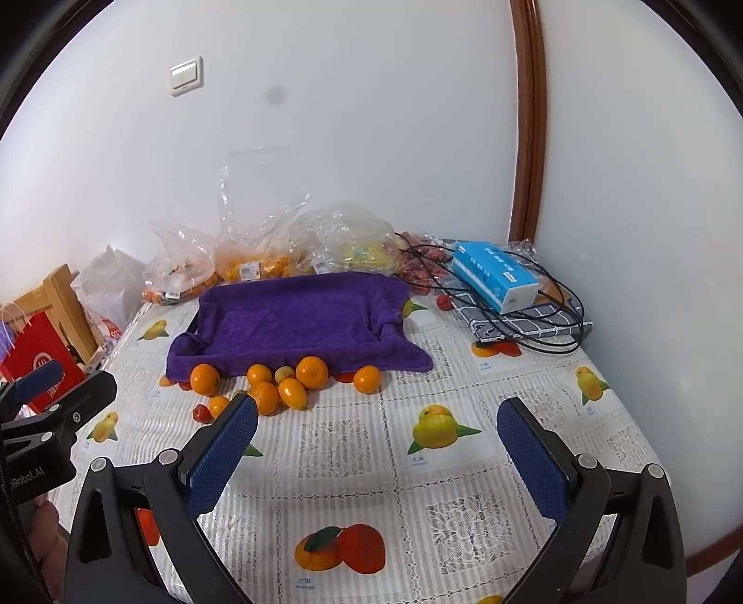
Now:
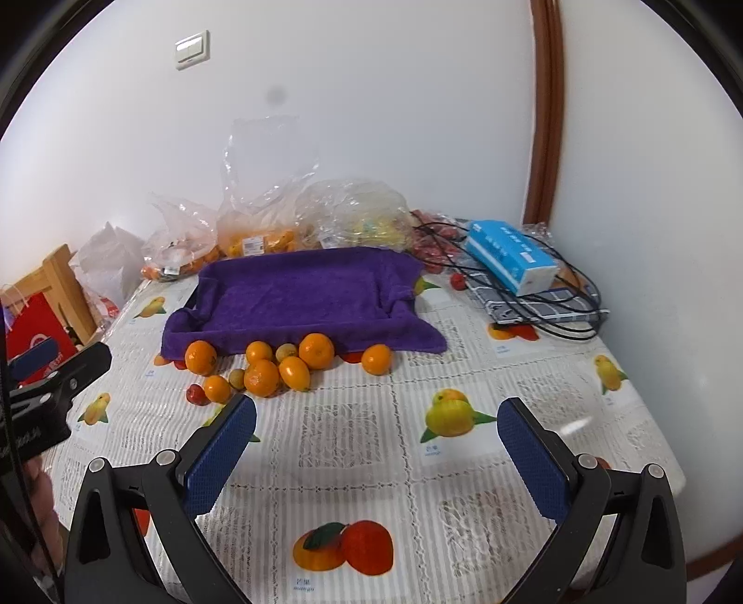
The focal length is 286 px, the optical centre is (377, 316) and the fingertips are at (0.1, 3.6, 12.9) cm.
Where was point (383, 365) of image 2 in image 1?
[373, 385]
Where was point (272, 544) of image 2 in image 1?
[276, 547]
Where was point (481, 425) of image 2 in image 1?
[464, 437]
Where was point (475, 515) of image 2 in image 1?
[459, 518]
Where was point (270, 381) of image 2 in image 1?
[270, 401]
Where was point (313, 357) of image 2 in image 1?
[309, 378]
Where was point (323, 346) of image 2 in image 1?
[318, 368]
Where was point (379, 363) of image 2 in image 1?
[370, 383]
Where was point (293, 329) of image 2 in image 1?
[289, 352]
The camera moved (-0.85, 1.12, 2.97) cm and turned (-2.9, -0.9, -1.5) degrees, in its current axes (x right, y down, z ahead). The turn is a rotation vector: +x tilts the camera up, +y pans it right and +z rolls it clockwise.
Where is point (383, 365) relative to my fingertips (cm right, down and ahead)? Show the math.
Match in image 1: (373, 385)
Lens distortion: small
Without the rotation = (373, 385) rotated by (2.9, 0.9, 1.5) degrees = (376, 370)
Parallax in x = 376 - 383 = -7 px, too small to triangulate
Depth ≈ 31.5 cm
Right of the camera = (x - centre x) × depth / focal length = (383 - 377) × 31.5 / 286 = 0.7 cm
Down from the camera = (y - centre y) × depth / focal length = (365 - 316) × 31.5 / 286 = 5.4 cm
Offset = (right, down, depth) - fingertips = (0.7, 5.4, 31.5) - (0.1, 3.6, 12.9) = (0.6, 1.8, 18.6) cm
Between the fingers? no
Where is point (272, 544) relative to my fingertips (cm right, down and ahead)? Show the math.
Match in image 1: (276, 547)
Lens distortion: too large to triangulate
Depth ≈ 17.4 cm
Right of the camera ≈ -8.9 cm
Down from the camera ≈ 19.4 cm
Offset = (right, down, depth) - fingertips = (-8.9, 19.4, 17.4) - (0.1, 3.6, 12.9) = (-9.0, 15.8, 4.5) cm
Between the fingers? no
